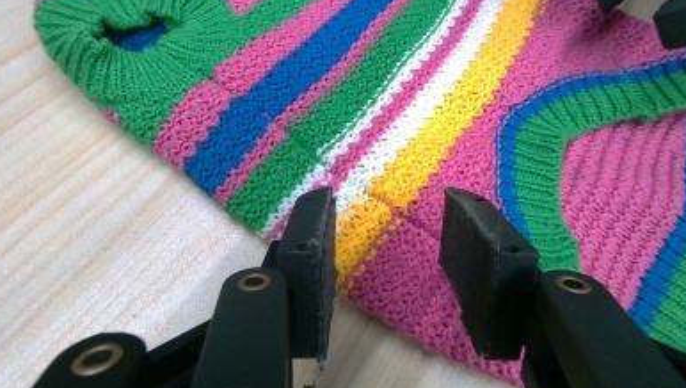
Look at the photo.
Operator: Which one is closer to the lens, pixel 505,180 or pixel 313,351, in this image?
(1) pixel 313,351 (2) pixel 505,180
Robot: 1
Operator: the depth at pixel 546,41?
(1) 152 millimetres (2) 233 millimetres
Robot: 1
Operator: Tell me if pixel 471,274 is beyond 200 millimetres from the camera.
(1) Yes (2) No
Robot: 2
Operator: From the camera, how far is pixel 381,374?
(1) 114 millimetres (2) 217 millimetres
Robot: 1
